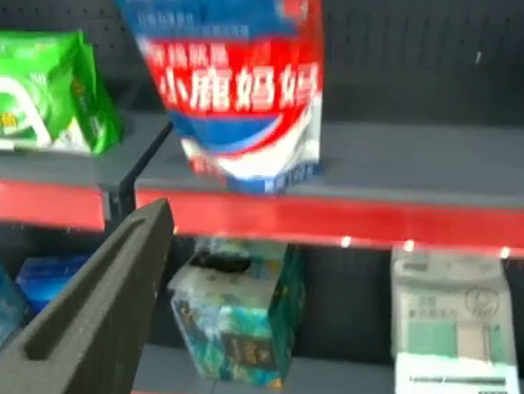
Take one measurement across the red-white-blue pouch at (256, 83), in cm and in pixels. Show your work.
Physical span ≈ 13.8 cm
Endpoints: (156, 83), (322, 83)
Span in the image = 322 - 156 = 166 px
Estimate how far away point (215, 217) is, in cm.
44.5
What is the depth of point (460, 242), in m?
0.42
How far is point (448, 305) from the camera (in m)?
0.71
